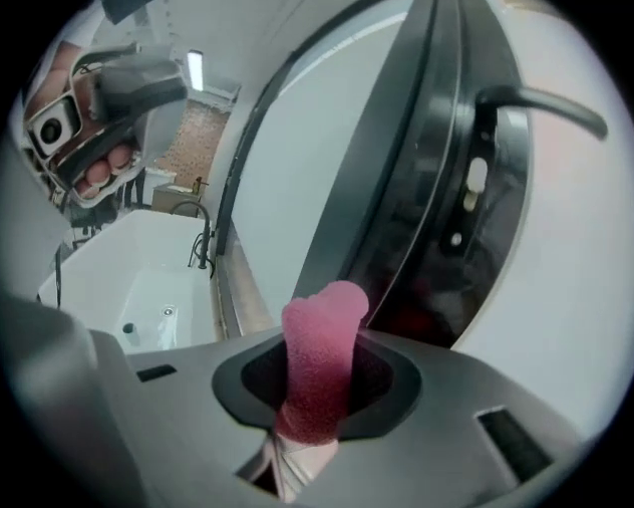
> Estimate the camera's range to the surface at [386, 223]. Tell me briefly.
13.3 centimetres, roughly.
> Estimate how far from the lens the surface at [213, 202] is. Tell me briefly.
Depth: 177.7 centimetres.
> Depth reading at the surface at [363, 183]? Answer in a sentence.
It's roughly 14.1 centimetres from the lens.
> For the surface at [251, 329] and the surface at [386, 178], which is farther from the camera? Tell me briefly.
the surface at [251, 329]
> At what distance from the camera does the surface at [214, 130] appear? Answer in a sentence.
I'd estimate 194.2 centimetres.
